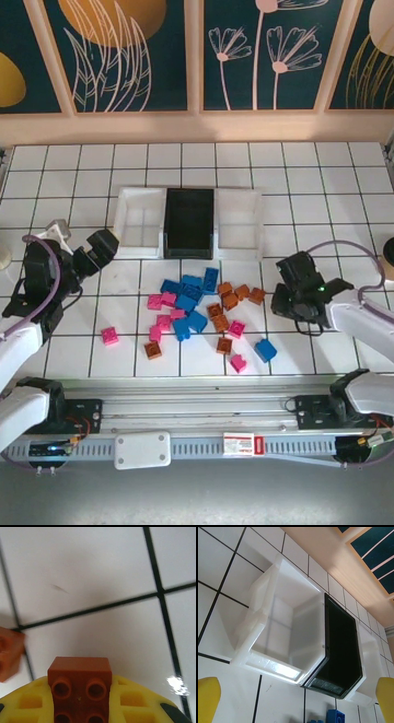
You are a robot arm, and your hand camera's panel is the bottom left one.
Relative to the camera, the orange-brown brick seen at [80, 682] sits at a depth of 74 mm.
